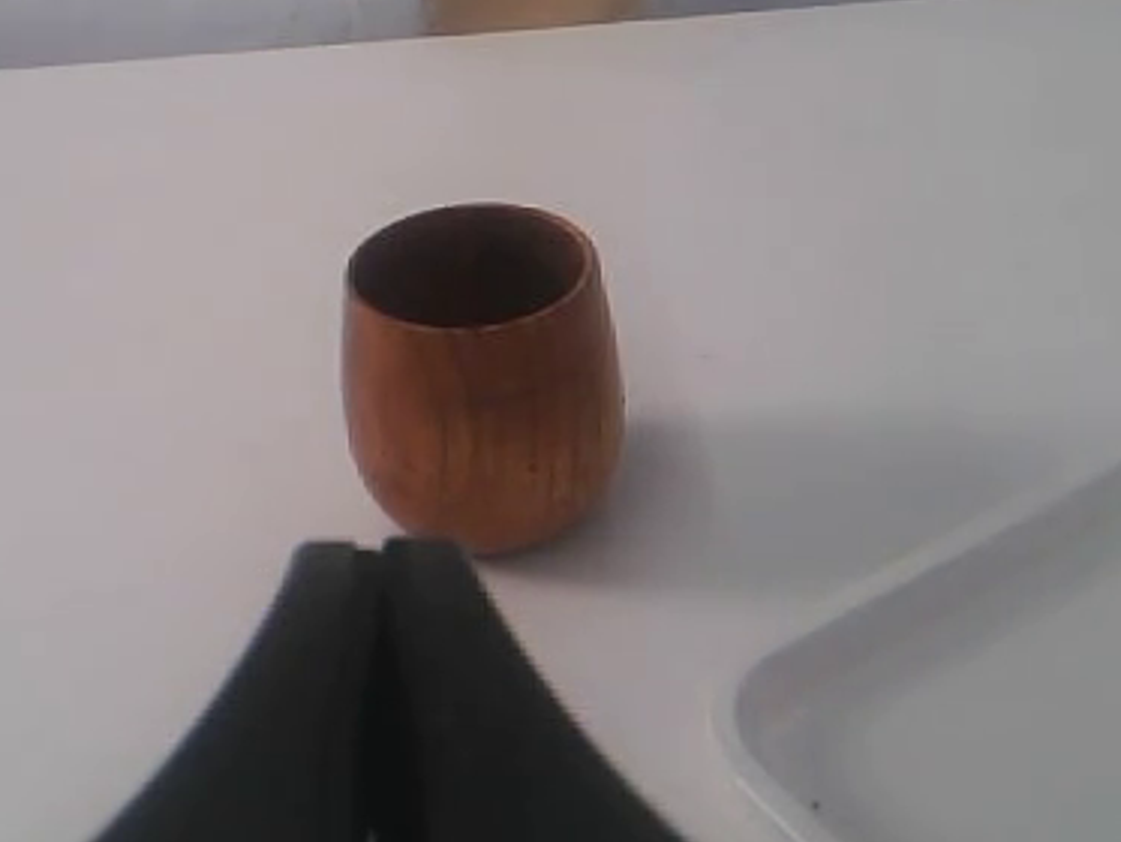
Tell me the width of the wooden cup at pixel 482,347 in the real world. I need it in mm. 72 millimeters.
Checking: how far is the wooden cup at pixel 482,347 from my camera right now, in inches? 14.1 inches.
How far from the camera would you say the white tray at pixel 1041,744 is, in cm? 32.3 centimeters.
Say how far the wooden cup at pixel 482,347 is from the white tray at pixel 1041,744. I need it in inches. 5.8 inches.
